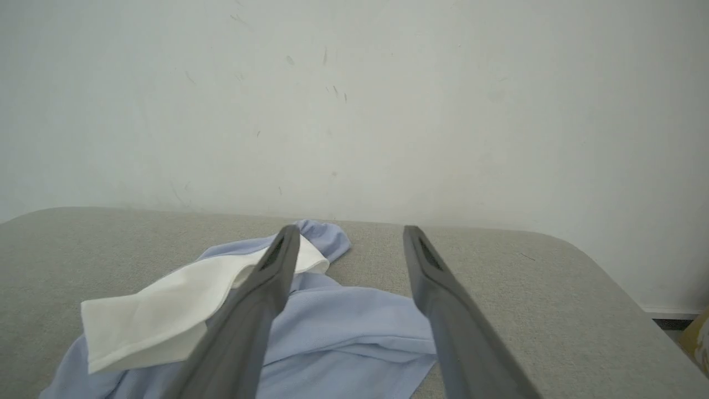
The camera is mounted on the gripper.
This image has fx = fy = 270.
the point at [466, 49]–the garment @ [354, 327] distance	45.3 centimeters.
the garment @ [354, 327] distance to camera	24.0 centimeters.
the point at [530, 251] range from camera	41.2 centimeters.
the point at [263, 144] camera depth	55.8 centimeters.
